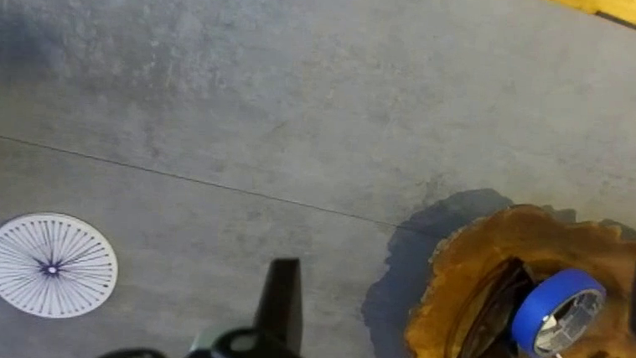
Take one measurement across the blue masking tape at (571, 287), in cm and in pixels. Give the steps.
Actual size ≈ 9.2 cm
Opposite edges: (521, 348), (591, 277)
Apparent size = √((591 − 521)² + (348 − 277)²) = 100 px
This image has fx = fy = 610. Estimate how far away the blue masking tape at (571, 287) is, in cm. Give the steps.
Depth = focal length × actual size / apparent size = 610 × 9.2 / 100 = 56.1 cm
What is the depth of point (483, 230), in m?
0.534
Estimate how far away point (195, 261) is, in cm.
55.1
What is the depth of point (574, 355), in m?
0.650
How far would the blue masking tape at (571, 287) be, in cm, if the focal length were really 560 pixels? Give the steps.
Depth = focal length × actual size / apparent size = 560 × 9.2 / 100 = 51.5 cm
